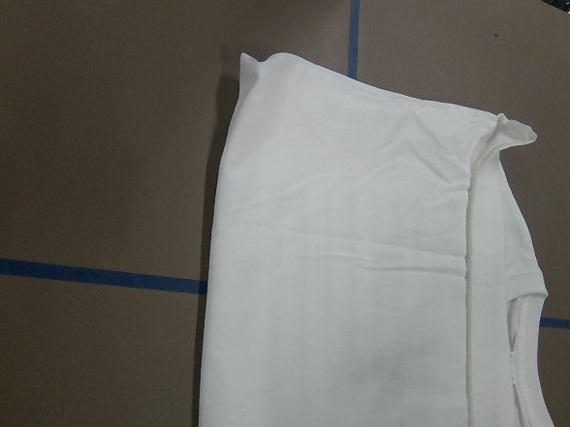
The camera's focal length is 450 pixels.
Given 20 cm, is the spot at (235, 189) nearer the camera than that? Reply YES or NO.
NO

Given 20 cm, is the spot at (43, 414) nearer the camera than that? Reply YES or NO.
NO

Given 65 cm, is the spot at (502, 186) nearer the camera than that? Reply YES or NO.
YES

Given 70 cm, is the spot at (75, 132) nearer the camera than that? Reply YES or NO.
YES

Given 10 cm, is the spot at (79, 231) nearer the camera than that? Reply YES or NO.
NO

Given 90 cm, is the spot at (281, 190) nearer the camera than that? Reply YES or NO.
YES

